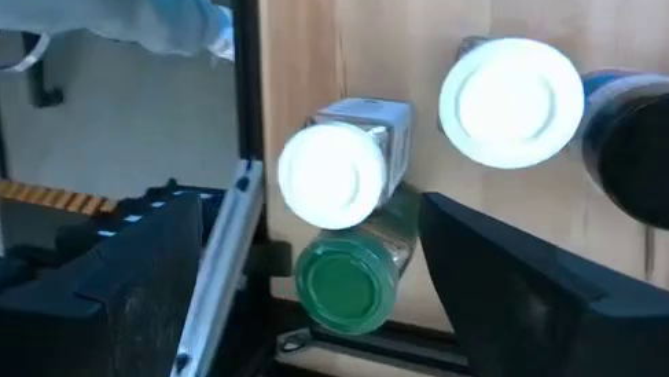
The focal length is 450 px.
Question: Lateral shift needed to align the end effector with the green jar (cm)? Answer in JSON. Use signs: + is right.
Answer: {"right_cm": 2.4}

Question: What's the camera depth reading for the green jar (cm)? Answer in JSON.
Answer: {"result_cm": 19.2}

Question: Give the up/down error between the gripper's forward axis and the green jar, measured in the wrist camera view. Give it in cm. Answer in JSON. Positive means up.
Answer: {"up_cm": -6.4}

